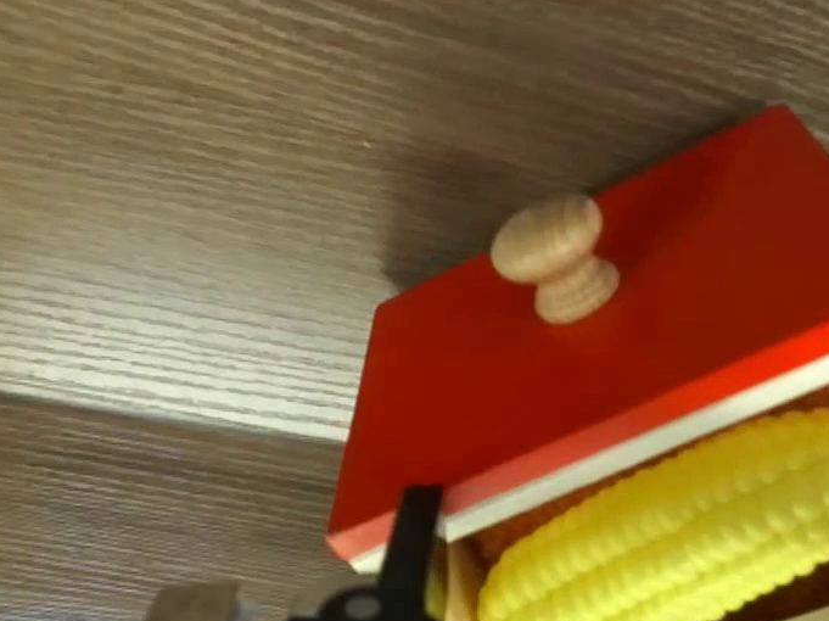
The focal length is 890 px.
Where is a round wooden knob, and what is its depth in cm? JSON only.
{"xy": [543, 246], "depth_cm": 17.2}
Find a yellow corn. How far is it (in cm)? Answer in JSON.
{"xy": [721, 522], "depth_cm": 16.8}
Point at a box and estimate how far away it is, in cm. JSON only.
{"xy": [769, 313], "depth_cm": 15.3}
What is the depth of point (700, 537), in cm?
16.9
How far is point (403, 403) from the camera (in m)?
0.19
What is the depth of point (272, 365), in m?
0.26
